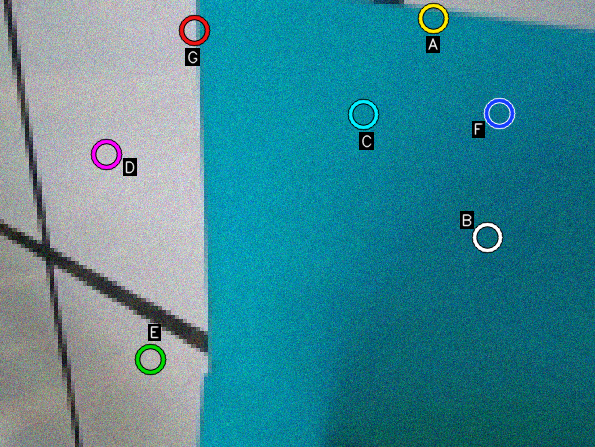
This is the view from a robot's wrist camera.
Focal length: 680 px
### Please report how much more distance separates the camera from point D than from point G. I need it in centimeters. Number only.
2.8

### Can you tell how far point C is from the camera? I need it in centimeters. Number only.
7.3

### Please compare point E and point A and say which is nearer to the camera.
point A

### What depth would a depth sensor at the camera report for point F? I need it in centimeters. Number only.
6.2

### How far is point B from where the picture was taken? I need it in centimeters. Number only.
6.5

